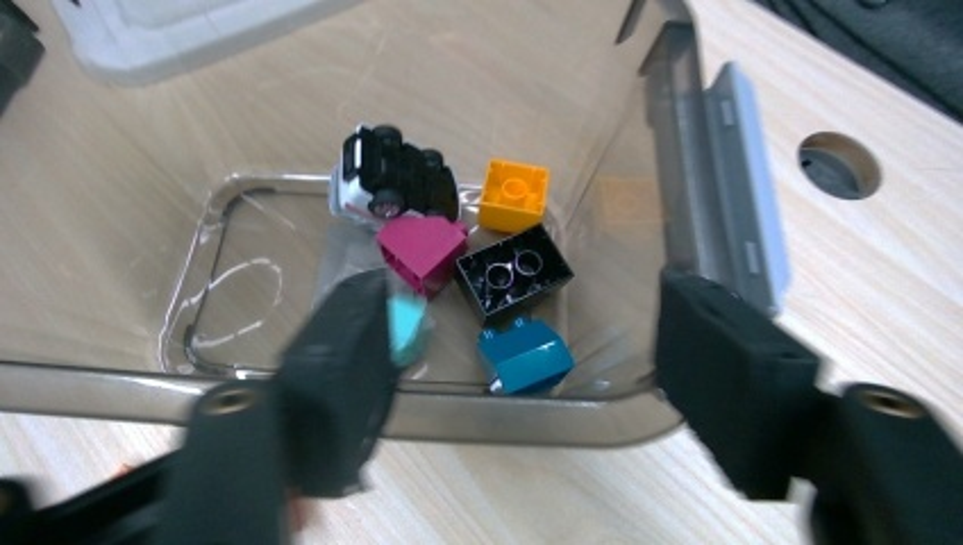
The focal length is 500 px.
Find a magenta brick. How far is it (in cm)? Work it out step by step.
Pixel: (423, 244)
Opposite edges: (398, 218), (453, 272)
Span in the image = sqrt((453 - 398)^2 + (272 - 218)^2) = 77 px
Real span ≈ 3.7 cm
Distance from the camera = focal length * real span / span in the image = 500 * 3.7 / 77 = 24.0 cm
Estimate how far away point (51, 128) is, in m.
0.189
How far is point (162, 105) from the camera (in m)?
0.235
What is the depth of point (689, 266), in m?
0.128
